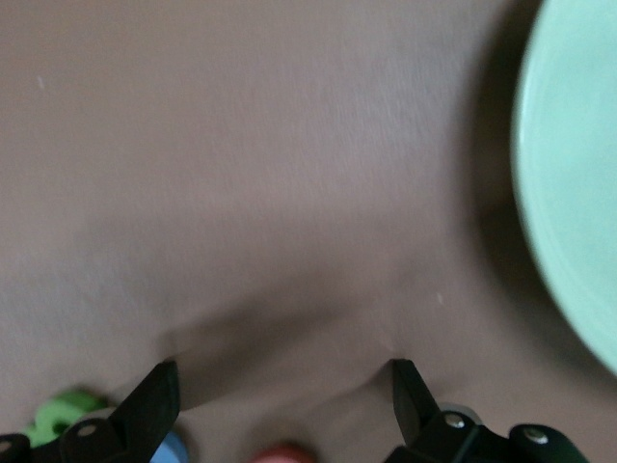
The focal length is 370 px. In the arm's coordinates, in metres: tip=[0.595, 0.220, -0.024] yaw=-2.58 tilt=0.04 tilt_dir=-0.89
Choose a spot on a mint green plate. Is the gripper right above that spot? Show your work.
Mint green plate: at (564, 144)
Going straight down, the gripper lands at: (286, 368)
Error right in the picture ≈ 0.104 m
Error up in the picture ≈ 0.092 m
Picture right, in the arm's axes = (cos(yaw), sin(yaw)) = (cos(-2.58), sin(-2.58)) = (-0.846, -0.533)
Picture up, in the arm's axes = (-sin(yaw), cos(yaw)) = (0.533, -0.846)
Move = error right × picture right + error up × picture up = 0.104 × (-0.846, -0.533) + 0.092 × (0.533, -0.846) = (-0.039, -0.133) m
Goal = tip + move = (0.595, 0.220) + (-0.039, -0.133) = (0.556, 0.087) m
Distance to move = √((-0.039)² + (-0.133)²) = 0.139 m
Lined up (within 0.02 m)? 0.139 ≥ 0.02, so no
